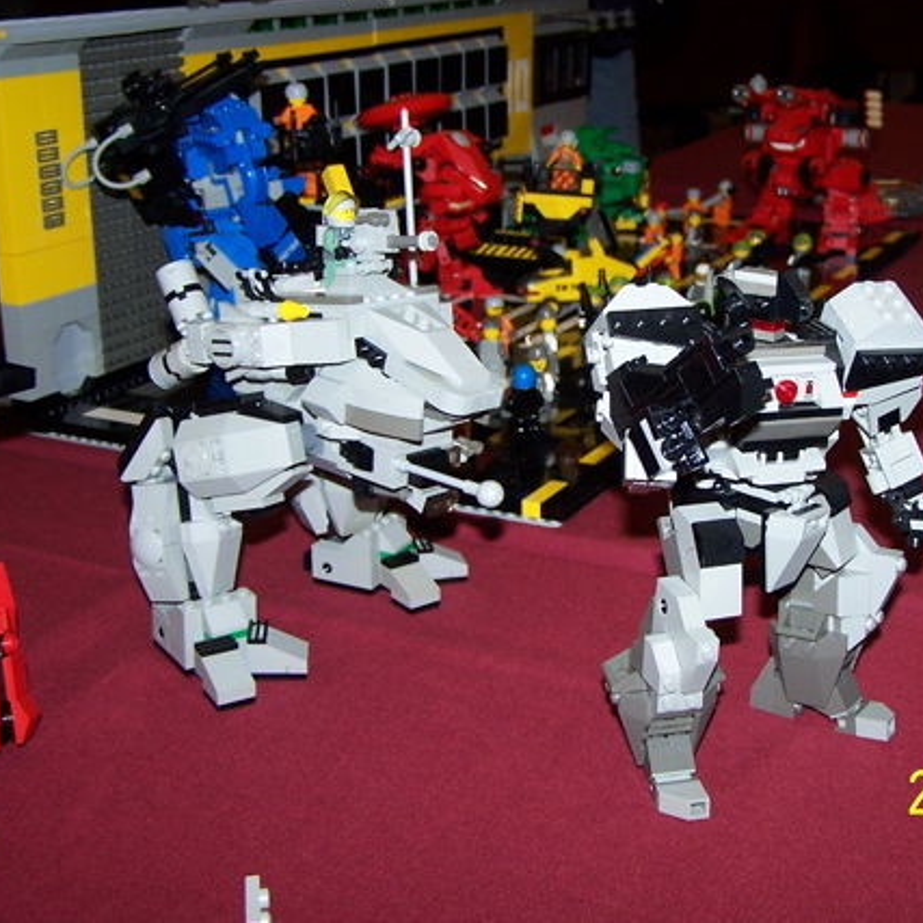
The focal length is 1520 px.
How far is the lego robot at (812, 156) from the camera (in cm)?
139.1
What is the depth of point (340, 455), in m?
0.555
